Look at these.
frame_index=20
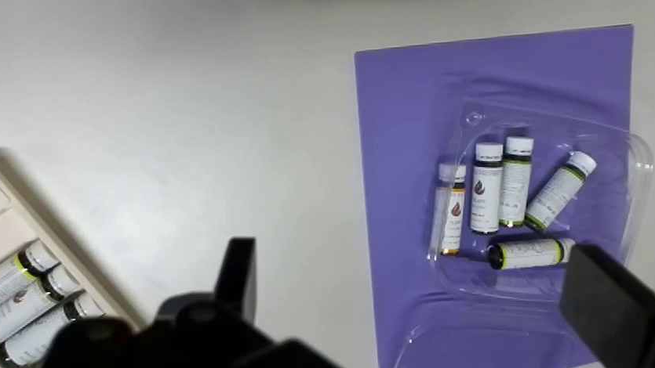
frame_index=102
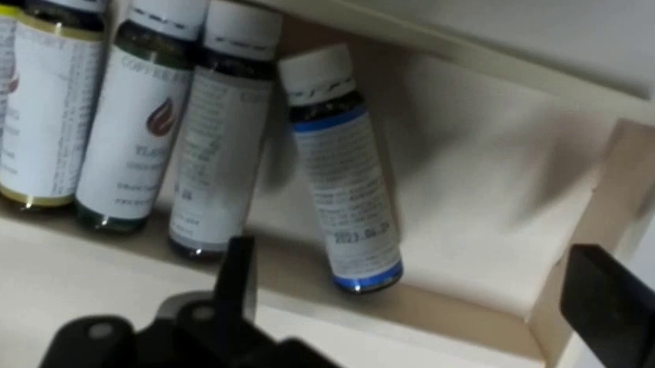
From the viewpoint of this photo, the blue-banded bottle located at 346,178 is 17.3 centimetres away.
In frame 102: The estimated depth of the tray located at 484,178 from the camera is 19.6 centimetres.
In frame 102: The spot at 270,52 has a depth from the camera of 16.9 centimetres.
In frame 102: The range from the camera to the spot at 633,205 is 17.9 centimetres.
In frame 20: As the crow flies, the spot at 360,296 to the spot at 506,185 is 15.9 centimetres.
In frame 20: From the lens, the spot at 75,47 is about 40.7 centimetres away.
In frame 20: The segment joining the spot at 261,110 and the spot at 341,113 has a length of 6.6 centimetres.
